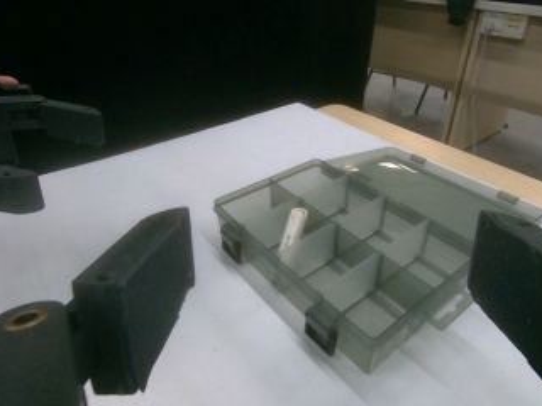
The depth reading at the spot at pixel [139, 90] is 0.838m.
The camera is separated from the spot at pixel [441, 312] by 0.233m.
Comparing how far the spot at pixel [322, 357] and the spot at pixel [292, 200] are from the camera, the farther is the spot at pixel [292, 200].
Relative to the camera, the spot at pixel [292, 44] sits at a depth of 1.092m.
